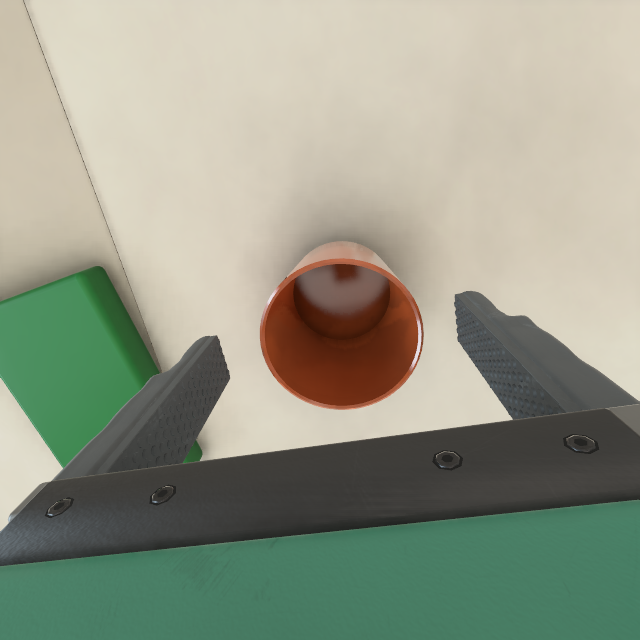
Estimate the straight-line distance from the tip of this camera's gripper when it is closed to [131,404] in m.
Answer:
0.091

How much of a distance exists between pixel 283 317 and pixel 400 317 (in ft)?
0.227

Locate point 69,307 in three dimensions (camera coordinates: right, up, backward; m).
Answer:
(-0.165, 0.008, -0.257)

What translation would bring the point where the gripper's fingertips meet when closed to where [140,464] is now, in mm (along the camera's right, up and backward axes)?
(-60, -33, 71)

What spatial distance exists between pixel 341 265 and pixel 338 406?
97 millimetres

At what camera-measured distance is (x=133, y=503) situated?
70 mm

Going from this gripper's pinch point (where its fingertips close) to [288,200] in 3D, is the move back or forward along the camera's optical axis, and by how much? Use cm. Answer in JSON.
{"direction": "forward", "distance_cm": 6.8}

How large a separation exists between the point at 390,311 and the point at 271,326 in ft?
0.287

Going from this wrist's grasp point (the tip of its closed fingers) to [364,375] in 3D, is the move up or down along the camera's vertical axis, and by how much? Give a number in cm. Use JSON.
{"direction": "down", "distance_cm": 2.3}

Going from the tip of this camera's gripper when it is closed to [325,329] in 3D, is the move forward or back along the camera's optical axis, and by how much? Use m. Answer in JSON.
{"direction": "forward", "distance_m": 0.088}

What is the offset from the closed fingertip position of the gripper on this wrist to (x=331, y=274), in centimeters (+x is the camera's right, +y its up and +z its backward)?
(0.0, 3.9, -7.4)

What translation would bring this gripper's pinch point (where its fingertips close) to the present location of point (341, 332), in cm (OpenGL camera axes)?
(0.7, 0.0, -8.8)

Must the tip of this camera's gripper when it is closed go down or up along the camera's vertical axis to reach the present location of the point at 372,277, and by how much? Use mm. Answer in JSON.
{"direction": "up", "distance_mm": 37}

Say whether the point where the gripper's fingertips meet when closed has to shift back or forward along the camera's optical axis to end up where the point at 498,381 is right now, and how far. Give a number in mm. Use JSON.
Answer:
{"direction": "back", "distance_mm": 54}

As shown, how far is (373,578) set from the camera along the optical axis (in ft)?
0.156

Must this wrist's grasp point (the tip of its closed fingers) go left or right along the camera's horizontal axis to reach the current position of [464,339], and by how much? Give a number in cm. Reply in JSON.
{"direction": "right", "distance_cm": 5.5}

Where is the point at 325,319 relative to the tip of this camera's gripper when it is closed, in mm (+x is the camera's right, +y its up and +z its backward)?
(-4, 9, -85)

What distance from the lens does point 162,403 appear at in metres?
0.131

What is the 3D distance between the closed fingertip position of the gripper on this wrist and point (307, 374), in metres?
0.046

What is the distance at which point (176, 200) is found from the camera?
0.258 meters
